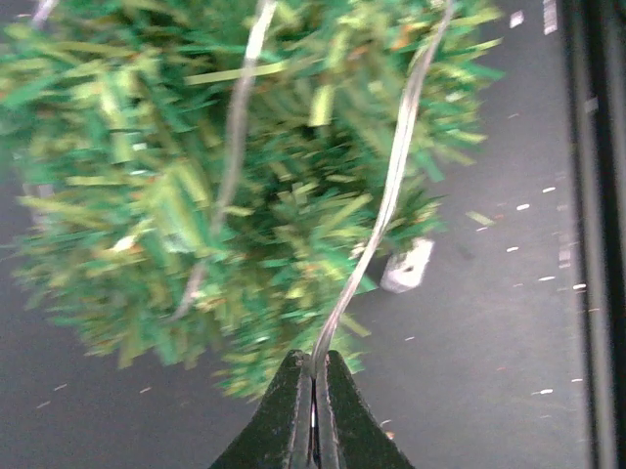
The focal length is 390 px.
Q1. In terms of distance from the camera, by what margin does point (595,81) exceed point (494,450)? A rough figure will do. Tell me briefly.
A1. Compared with point (494,450), point (595,81) is farther from the lens by 5 centimetres.

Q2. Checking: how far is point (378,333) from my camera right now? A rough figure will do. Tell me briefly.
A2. Seen from the camera, point (378,333) lies at a depth of 31 centimetres.

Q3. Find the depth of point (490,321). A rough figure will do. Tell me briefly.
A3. Point (490,321) lies at roughly 30 centimetres from the camera.

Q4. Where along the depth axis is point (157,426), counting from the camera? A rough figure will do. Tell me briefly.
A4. Seen from the camera, point (157,426) lies at a depth of 32 centimetres.

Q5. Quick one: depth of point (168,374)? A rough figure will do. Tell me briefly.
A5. Point (168,374) sits 33 centimetres from the camera.

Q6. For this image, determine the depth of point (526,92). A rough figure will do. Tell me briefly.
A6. Relative to the camera, point (526,92) sits at a depth of 34 centimetres.

